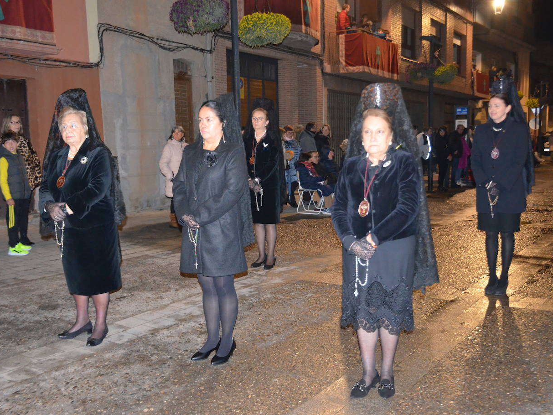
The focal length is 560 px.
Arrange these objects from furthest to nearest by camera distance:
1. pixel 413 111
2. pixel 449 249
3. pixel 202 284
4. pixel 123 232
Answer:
pixel 413 111
pixel 123 232
pixel 449 249
pixel 202 284

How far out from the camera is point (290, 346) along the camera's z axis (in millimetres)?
4542

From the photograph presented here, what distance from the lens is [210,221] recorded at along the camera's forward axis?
3999 mm

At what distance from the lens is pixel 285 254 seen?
8.21m

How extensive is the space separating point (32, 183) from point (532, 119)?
40375mm

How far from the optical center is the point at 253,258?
26.2ft

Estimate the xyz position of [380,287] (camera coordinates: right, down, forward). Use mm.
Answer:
(648, 497, 3459)

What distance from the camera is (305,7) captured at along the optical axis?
17261mm

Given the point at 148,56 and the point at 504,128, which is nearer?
the point at 504,128

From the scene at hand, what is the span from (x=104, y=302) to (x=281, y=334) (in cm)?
153

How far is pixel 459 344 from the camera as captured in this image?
14.7 ft

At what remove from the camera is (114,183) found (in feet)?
15.3

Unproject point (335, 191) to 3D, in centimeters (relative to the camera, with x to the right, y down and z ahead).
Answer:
(40, -11, 376)

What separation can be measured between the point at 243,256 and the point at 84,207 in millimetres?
1305

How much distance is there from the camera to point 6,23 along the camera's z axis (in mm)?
10488

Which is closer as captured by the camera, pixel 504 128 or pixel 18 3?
pixel 504 128

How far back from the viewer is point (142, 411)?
3.51 meters

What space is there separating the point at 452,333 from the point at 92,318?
3366mm

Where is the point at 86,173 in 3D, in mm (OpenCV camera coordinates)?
(-1507, -266, 4430)

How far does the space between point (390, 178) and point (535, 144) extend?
3908 cm

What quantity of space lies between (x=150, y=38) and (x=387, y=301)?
1172 cm

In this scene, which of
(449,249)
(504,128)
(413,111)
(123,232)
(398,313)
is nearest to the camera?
(398,313)

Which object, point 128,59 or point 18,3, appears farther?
point 128,59
